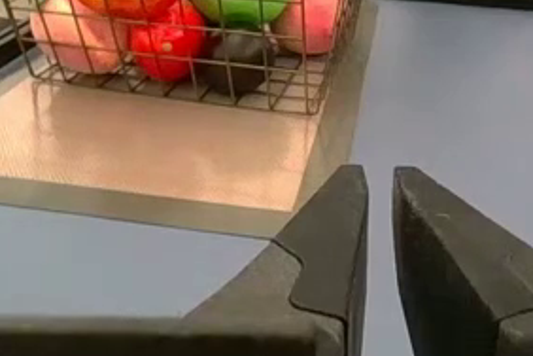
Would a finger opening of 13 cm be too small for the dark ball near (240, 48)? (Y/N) N
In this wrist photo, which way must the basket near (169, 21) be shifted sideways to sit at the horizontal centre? right
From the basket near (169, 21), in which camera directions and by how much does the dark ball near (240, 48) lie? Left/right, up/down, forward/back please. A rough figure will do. right: 5 cm, then down: 2 cm, then forward: 2 cm
